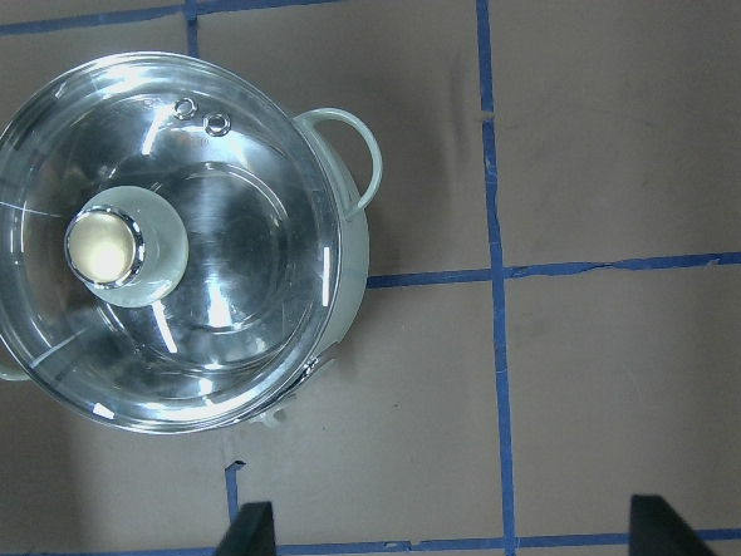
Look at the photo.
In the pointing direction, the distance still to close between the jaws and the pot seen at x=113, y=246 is 15.2 cm.
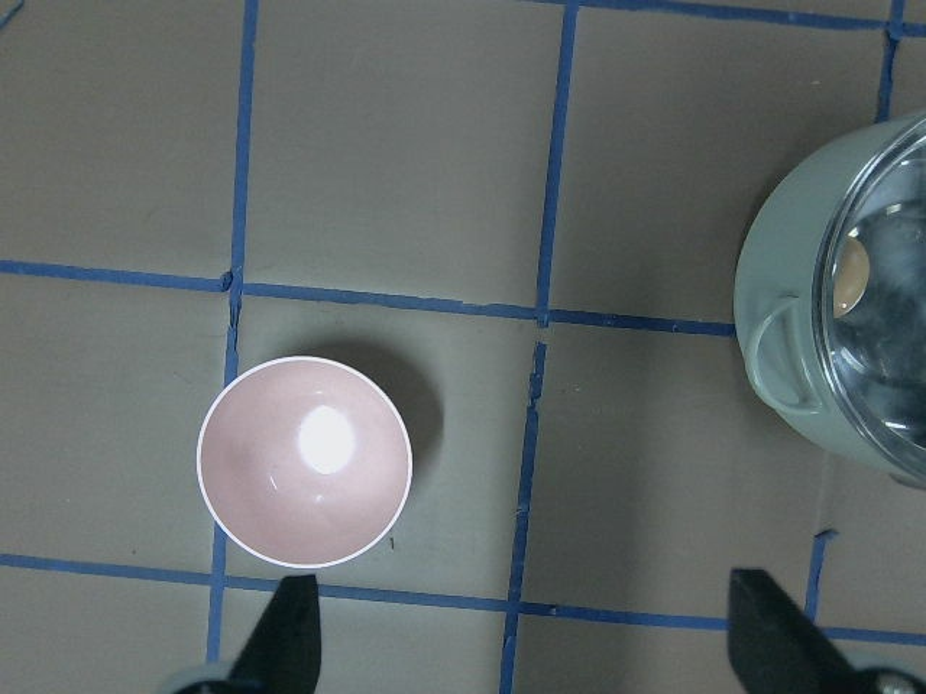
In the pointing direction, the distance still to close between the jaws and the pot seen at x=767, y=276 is 29.2 cm.
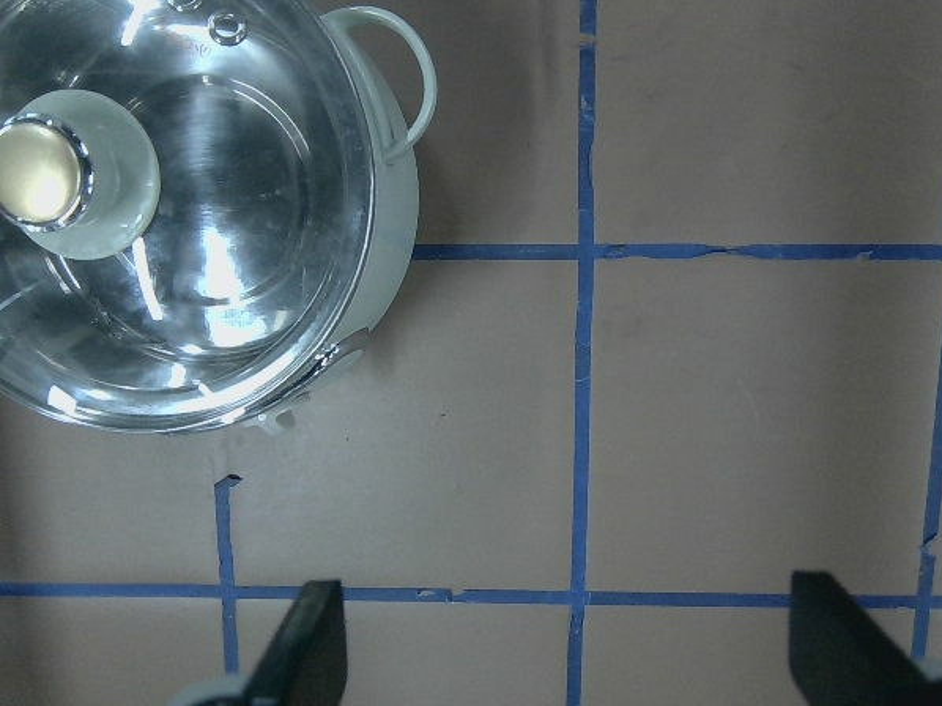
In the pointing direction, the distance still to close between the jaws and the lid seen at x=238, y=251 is 23.5 cm.
